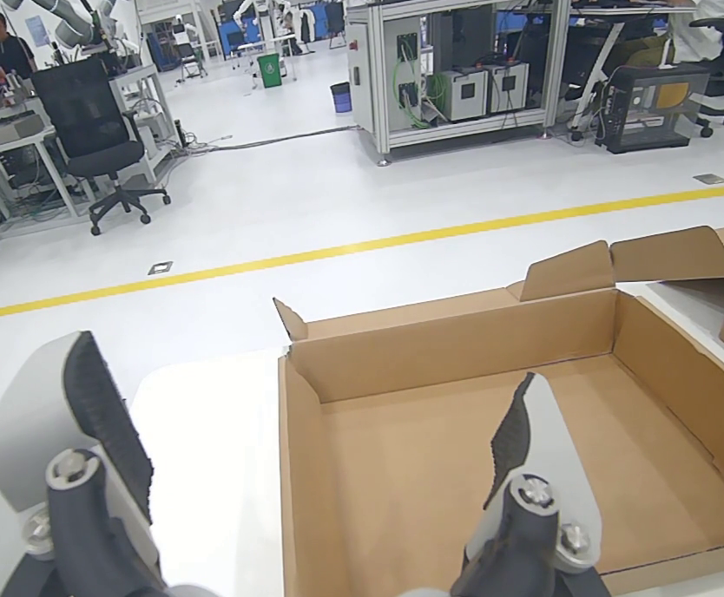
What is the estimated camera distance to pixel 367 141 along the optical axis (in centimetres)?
357.8

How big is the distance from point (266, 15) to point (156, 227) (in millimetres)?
4816

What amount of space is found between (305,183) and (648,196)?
1.98 meters

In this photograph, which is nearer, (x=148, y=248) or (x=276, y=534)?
(x=276, y=534)

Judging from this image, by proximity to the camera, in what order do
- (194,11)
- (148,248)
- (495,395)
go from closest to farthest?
(495,395) → (148,248) → (194,11)

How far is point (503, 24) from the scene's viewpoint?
146.01 inches

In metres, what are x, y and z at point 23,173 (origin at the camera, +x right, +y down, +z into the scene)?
(-2.931, -1.121, 3.325)

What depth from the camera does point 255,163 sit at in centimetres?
345.4

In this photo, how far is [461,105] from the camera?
3067 millimetres

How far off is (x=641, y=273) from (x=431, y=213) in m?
1.92

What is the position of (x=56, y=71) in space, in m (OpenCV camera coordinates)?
(-1.951, -1.483, 2.535)

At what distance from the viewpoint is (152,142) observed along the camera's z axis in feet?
11.39

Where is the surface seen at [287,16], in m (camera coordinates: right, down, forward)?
(-1.032, -3.901, 6.031)

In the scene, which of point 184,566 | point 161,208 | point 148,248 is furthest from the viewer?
point 161,208

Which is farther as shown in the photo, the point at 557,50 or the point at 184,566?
the point at 557,50

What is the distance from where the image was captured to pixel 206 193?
307.4 centimetres

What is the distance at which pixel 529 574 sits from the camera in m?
0.07

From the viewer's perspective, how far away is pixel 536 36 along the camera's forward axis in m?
3.15

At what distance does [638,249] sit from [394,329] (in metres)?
0.35

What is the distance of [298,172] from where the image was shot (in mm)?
3183

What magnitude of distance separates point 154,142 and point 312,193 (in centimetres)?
171.9

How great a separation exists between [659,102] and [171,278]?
10.321ft

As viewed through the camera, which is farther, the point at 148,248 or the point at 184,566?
the point at 148,248
